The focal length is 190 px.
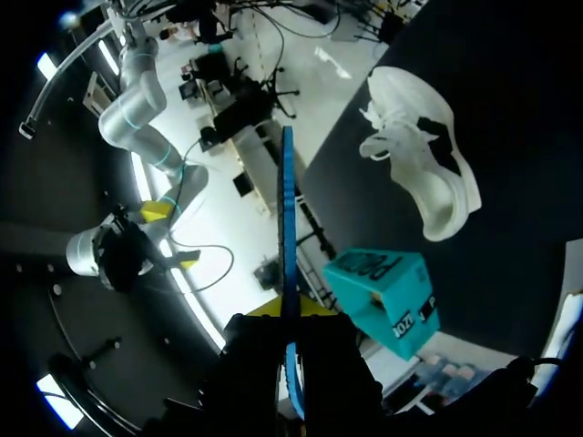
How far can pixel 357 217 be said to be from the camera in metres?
0.62

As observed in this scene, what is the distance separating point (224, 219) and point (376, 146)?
311.4 centimetres

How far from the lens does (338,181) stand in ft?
2.02

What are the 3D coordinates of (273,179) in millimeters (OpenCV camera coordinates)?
(-329, -780, 3363)

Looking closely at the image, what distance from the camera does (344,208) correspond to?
669 mm

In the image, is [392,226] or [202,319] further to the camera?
[202,319]

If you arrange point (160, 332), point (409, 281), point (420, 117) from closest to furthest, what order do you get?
point (420, 117) → point (409, 281) → point (160, 332)

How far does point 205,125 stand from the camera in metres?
3.14

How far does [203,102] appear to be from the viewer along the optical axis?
3181mm

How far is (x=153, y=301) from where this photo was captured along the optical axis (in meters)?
2.37

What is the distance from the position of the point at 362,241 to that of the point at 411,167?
1.537ft

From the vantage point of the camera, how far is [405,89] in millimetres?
191

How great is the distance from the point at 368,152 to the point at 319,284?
3.33 m

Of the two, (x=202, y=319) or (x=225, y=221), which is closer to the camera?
(x=202, y=319)

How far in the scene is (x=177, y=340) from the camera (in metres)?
2.38

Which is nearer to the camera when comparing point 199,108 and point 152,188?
point 152,188

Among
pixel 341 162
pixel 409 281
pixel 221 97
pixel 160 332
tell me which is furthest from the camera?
pixel 221 97

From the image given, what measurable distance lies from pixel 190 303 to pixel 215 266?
77.1 cm

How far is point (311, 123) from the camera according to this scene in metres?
1.86

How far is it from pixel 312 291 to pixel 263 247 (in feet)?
3.52

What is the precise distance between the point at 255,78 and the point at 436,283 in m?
3.27

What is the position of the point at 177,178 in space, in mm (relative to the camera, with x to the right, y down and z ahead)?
(-417, -162, 597)

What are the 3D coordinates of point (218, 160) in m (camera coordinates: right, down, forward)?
(-1.318, -1.121, 3.124)
